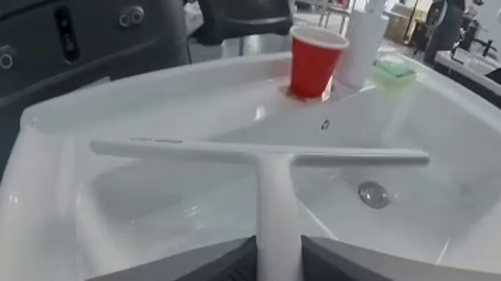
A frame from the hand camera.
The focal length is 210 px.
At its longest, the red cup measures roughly 8.9 centimetres.
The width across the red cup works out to 5.4 centimetres.
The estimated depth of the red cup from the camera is 22.5 centimetres.
